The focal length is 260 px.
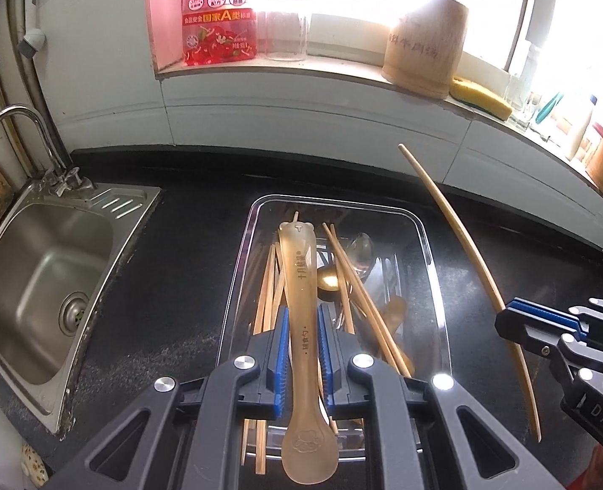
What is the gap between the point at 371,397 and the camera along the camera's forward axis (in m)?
0.06

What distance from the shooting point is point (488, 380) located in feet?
0.72

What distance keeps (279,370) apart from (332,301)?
0.20 metres

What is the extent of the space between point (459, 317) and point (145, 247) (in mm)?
414

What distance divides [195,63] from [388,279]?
38.5 centimetres

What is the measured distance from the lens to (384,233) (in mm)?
321

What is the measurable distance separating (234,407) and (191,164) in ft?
1.34

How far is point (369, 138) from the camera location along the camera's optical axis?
1.082ft

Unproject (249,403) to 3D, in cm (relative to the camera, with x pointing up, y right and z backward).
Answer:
(-4.7, -1.5, -6.5)

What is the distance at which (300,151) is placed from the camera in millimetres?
366

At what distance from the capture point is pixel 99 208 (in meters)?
0.33

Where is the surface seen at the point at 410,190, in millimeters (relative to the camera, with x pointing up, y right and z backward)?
(84, 169, -370)

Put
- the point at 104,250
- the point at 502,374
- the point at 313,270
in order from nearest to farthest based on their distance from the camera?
the point at 313,270 < the point at 502,374 < the point at 104,250

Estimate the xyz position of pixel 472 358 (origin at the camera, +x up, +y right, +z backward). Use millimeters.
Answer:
(-135, 204, -237)

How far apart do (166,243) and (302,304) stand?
0.849ft

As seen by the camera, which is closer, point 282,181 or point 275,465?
point 275,465

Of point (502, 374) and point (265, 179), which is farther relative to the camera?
point (265, 179)

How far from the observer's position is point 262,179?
0.39 meters

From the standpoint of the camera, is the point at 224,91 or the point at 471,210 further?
the point at 471,210

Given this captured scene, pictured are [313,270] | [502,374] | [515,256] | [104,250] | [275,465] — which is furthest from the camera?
[515,256]

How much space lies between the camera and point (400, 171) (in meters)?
0.36

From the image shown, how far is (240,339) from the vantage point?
219 millimetres

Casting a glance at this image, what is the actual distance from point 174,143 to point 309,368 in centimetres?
41.2
